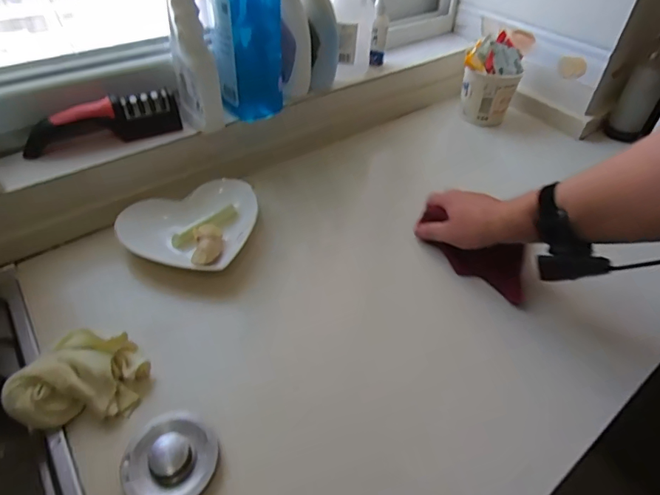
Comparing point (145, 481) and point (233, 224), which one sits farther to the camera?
point (233, 224)

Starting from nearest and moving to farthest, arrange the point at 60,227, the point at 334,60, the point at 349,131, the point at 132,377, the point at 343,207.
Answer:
the point at 132,377 < the point at 60,227 < the point at 334,60 < the point at 349,131 < the point at 343,207

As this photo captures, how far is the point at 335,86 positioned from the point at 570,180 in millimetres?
460

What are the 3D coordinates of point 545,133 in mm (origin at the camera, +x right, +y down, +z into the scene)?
(432, -232, 886)

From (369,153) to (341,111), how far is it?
122mm

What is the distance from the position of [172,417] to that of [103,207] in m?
0.329

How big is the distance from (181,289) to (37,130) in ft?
0.956

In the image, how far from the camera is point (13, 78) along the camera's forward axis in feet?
1.900

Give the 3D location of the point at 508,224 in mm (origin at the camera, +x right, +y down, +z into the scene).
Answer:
(219, -30, 551)

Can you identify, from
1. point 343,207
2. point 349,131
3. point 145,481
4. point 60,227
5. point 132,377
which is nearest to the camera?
point 145,481

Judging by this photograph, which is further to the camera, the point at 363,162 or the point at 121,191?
the point at 363,162

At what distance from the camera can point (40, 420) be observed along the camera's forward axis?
42.6 centimetres

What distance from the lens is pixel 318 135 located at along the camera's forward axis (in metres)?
0.805

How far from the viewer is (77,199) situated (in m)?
0.601

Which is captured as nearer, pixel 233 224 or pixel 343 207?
pixel 233 224

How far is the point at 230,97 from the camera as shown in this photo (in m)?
0.669

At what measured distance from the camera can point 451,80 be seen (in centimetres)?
95.4

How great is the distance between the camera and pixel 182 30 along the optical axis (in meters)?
0.578

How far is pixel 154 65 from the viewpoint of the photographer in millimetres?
658

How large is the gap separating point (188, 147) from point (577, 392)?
1.933 feet

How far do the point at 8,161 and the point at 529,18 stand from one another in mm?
954

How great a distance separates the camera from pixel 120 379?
475 millimetres

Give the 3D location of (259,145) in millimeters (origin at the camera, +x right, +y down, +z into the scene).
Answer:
(-118, -172, 731)
